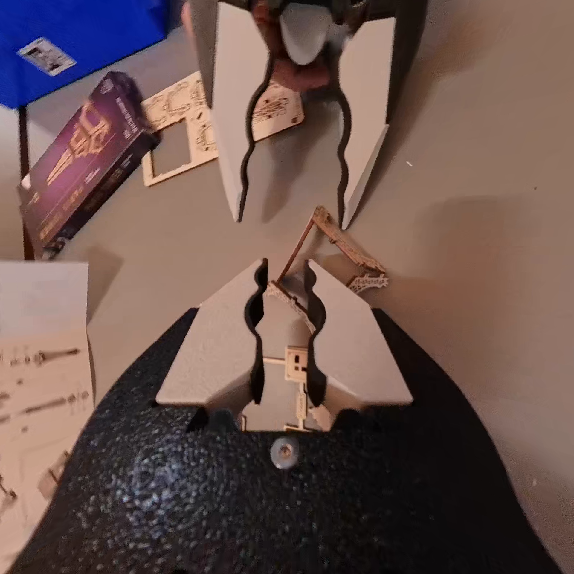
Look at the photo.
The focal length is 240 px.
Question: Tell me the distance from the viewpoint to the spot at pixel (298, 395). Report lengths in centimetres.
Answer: 18 cm

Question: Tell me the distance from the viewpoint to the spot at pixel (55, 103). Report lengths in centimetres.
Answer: 30 cm

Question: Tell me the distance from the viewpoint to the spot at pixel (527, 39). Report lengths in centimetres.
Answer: 15 cm

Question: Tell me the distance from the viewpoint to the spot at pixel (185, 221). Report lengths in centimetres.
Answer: 23 cm

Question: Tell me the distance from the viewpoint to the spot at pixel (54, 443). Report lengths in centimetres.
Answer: 23 cm

